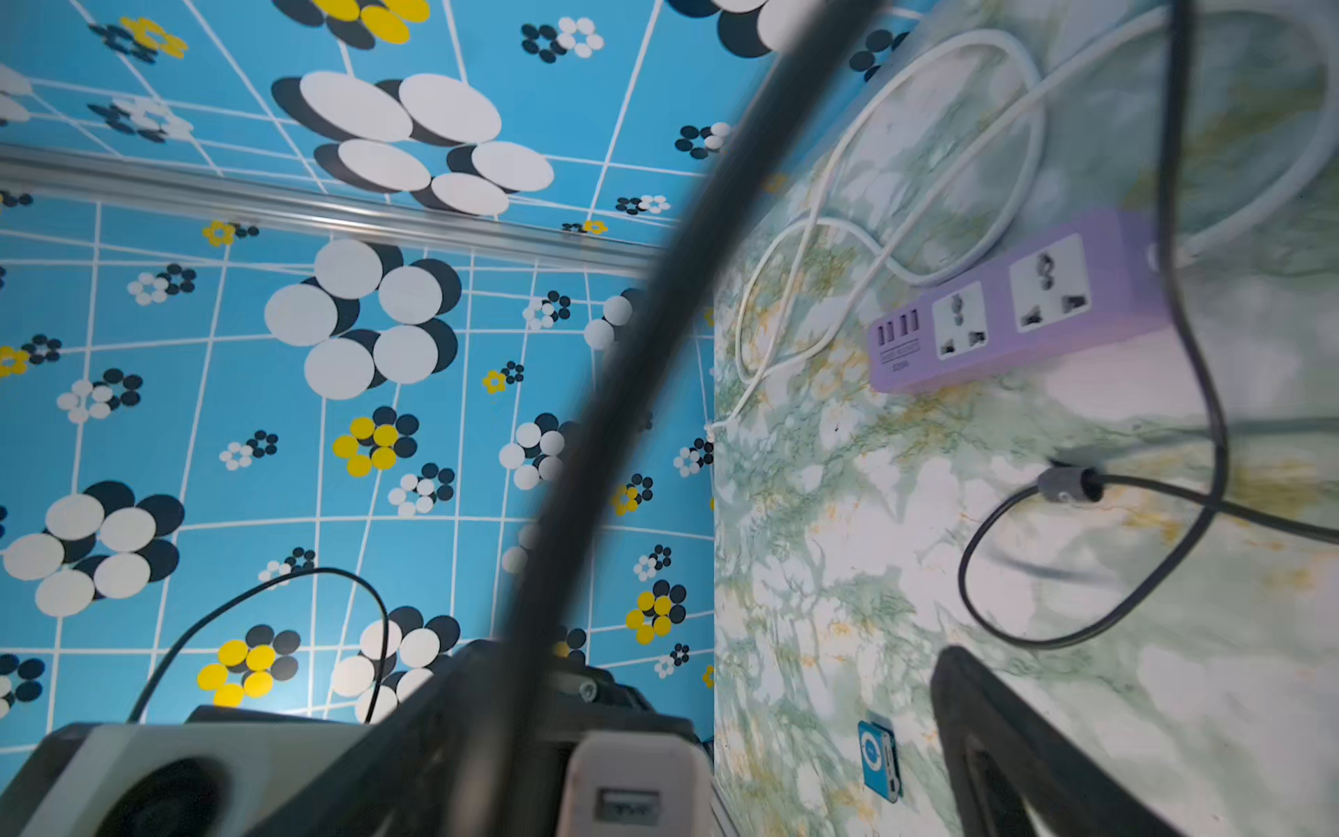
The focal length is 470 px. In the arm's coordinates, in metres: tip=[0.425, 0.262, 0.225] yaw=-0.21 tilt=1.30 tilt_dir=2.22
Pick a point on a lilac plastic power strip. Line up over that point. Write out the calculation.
Lilac plastic power strip: at (1067, 294)
Going straight down, the gripper lands at: (1262, 614)
Offset right in the picture ≈ -0.028 m
Offset up in the picture ≈ 0.122 m
Picture right, in the arm's axes = (cos(yaw), sin(yaw)) = (cos(-0.21), sin(-0.21)) = (0.978, -0.208)
Picture up, in the arm's axes = (-sin(yaw), cos(yaw)) = (0.208, 0.978)
Move = offset right * picture right + offset up * picture up = -0.028 * (0.978, -0.208) + 0.122 * (0.208, 0.978) = (-0.002, 0.125) m
New position = tip + move = (0.425, 0.262) + (-0.002, 0.125) = (0.423, 0.387) m
Distance to move = sqrt((-0.002)^2 + 0.125^2) = 0.125 m
Lined up to begin with (within 0.02 m)? 0.125 >= 0.02, so no
